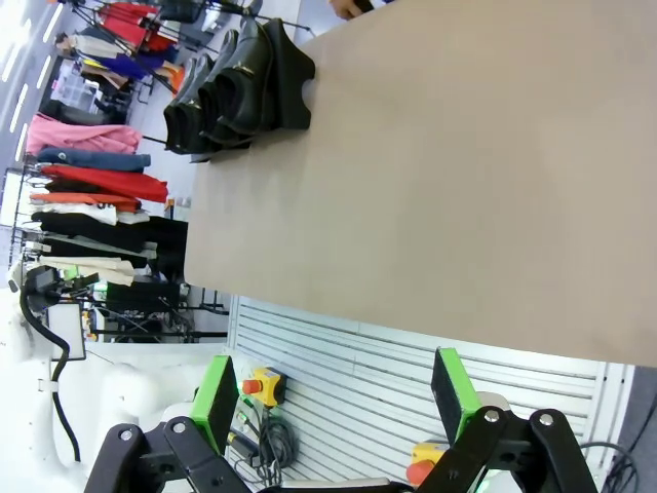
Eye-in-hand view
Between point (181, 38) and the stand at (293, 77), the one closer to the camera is the stand at (293, 77).
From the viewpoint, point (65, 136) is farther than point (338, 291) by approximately 98 centimetres.
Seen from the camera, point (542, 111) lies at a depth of 41 centimetres.
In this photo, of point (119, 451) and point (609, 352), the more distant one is point (609, 352).
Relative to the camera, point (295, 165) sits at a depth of 75 centimetres.
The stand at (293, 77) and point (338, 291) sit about 43 centimetres from each other.
